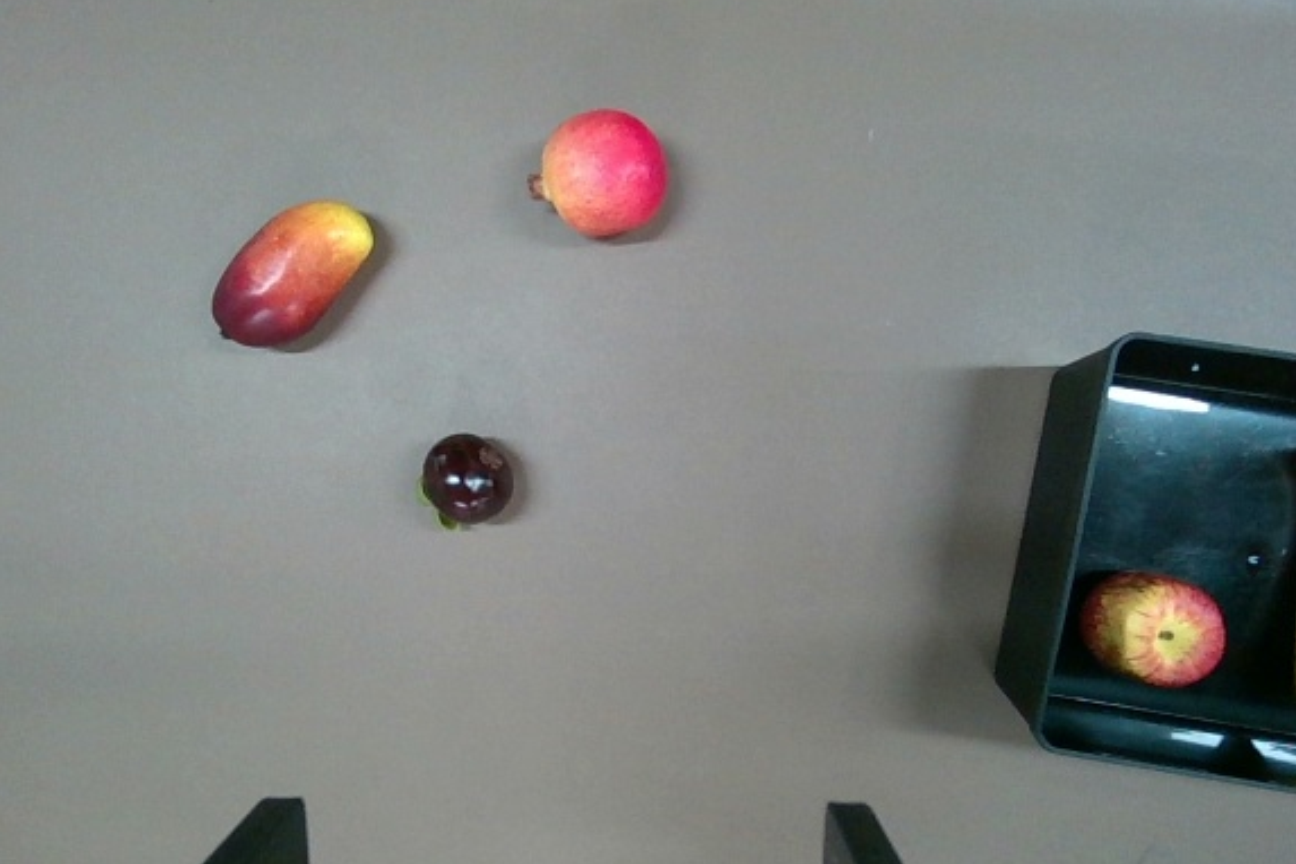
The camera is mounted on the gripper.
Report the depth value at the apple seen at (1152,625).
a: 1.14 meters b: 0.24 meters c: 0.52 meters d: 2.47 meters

c

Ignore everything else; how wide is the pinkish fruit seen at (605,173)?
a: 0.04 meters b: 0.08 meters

b

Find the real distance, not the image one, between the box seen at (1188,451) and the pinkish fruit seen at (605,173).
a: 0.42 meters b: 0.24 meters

a

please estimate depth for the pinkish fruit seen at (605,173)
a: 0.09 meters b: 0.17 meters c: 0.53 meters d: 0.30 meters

c

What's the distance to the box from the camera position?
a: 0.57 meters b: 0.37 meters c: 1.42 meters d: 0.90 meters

a

